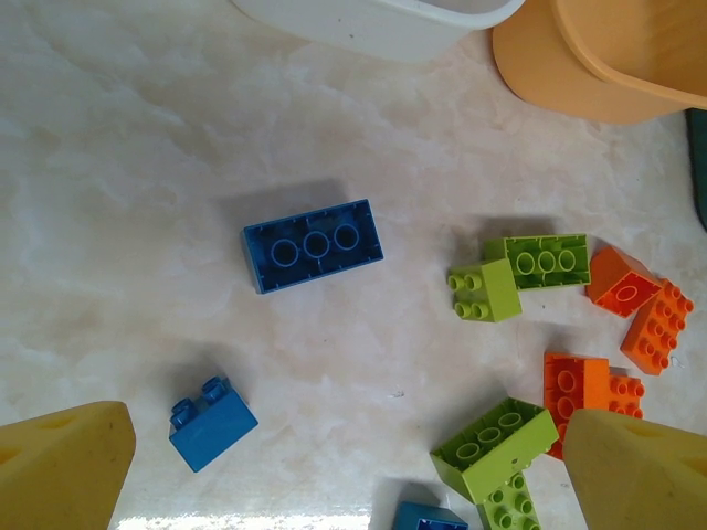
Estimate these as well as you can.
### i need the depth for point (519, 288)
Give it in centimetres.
24.6 centimetres.

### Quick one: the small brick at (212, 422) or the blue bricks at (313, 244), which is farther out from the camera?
The blue bricks.

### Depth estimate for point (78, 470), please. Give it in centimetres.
7.7 centimetres.

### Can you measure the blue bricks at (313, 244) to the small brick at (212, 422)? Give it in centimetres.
9.1 centimetres.

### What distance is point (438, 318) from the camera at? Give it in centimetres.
25.4 centimetres.

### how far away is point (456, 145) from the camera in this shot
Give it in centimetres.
26.6 centimetres.

